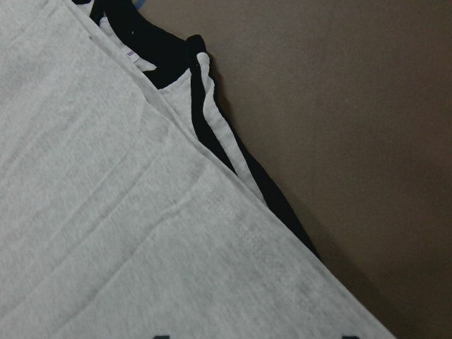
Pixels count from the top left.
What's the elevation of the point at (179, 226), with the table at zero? About 0.0 cm
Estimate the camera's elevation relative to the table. About 18.0 cm
